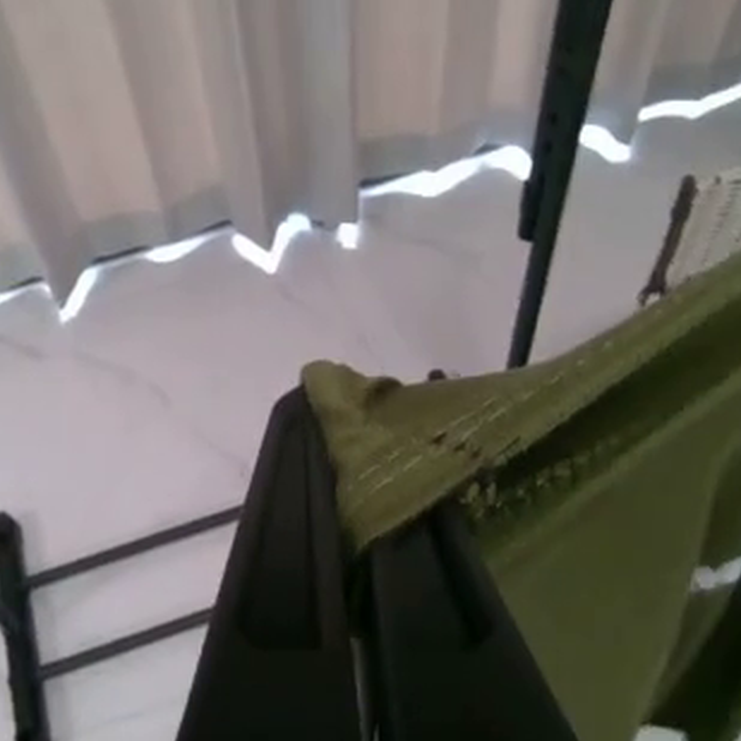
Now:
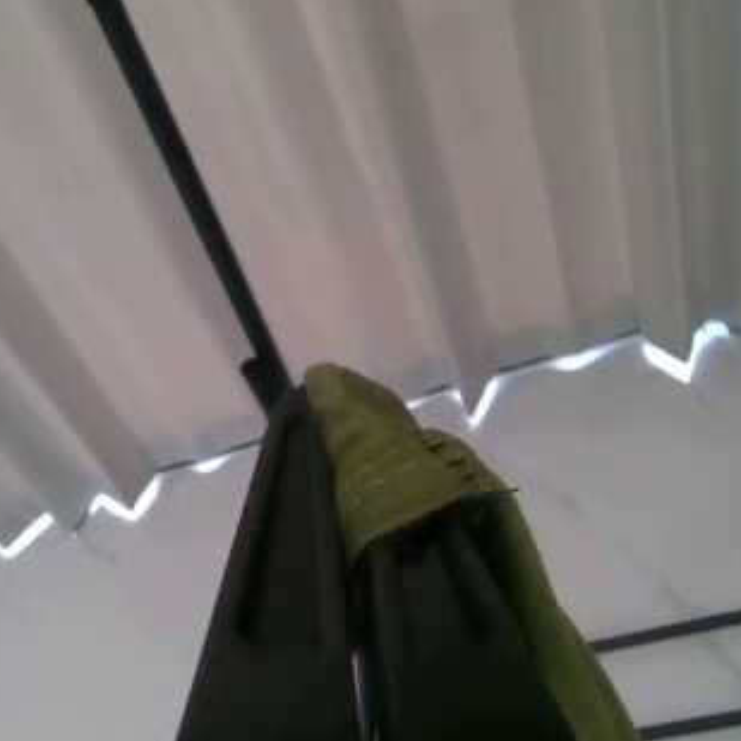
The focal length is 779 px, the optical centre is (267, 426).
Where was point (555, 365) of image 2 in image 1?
[150, 257]
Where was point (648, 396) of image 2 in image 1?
[237, 289]
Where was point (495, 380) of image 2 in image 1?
[89, 271]
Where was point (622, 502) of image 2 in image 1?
[207, 392]
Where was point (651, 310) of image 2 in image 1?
[237, 201]
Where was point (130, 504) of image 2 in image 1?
out of view
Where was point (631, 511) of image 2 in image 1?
[215, 400]
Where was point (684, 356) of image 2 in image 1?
[269, 248]
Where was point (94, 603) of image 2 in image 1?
out of view
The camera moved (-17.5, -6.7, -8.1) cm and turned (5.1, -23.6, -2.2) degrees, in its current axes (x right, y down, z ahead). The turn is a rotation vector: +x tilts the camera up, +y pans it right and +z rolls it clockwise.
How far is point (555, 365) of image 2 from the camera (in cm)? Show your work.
Match in image 1: (150, 257)
Lens distortion: small
With the camera's turn undone = (150, 257) rotated by (-5.1, 23.6, 2.2) degrees = (481, 328)
Disparity in x = 481 - 555 = -74 px
Pixels from centre = 481 - 267 = 214 px
Depth = (focal length · move right - pixels from centre · move ahead) / disparity = (779 · (-17.5) - 214 · (-8.1)) / (-74) = (-13632.5 - (-1733.4)) / (-74) = -11899.1 / (-74) = 160.8 cm
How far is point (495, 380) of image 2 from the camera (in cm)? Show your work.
Match in image 1: (89, 271)
Lens distortion: small
With the camera's turn undone = (89, 271) rotated by (-5.1, 23.6, 2.2) degrees = (420, 343)
Disparity in x = 420 - 495 = -75 px
Pixels from centre = 420 - 267 = 153 px
Depth = (focal length · move right - pixels from centre · move ahead) / disparity = (779 · (-17.5) - 153 · (-8.1)) / (-75) = (-13632.5 - (-1239.3)) / (-75) = -12393.2 / (-75) = 165.2 cm
